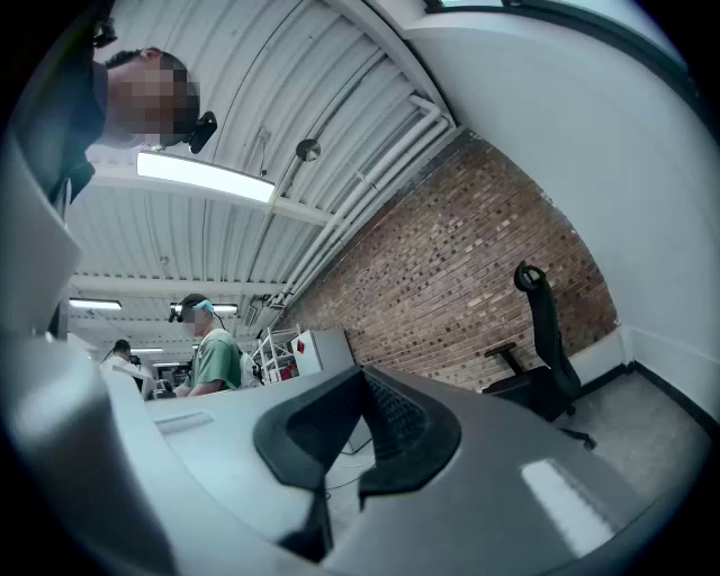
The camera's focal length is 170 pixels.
Q1. Distance of the surface at (237, 329) from the lens?
A1. 3.71 m

Q2. What depth would a depth sensor at the camera report for the surface at (309, 302)?
A2. 2.90 m

Q3. Camera-to-surface at (281, 241) range?
A3. 2.30 m

Q4. Camera-to-surface at (230, 316) range?
A4. 3.26 m

Q5. Calculate the distance from the surface at (309, 302) to the surface at (300, 351).
A5. 1.15 m

Q6. The surface at (300, 351) is it farther from camera than the surface at (420, 204)?
A6. Yes

